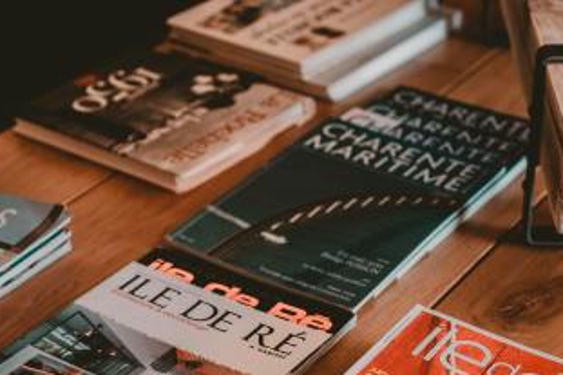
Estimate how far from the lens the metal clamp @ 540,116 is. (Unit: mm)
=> 1219 millimetres
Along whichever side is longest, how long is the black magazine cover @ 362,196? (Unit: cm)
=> 27.1 centimetres
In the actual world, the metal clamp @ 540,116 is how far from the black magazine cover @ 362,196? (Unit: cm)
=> 14.9 centimetres
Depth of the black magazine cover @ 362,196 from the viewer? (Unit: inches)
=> 50.6 inches
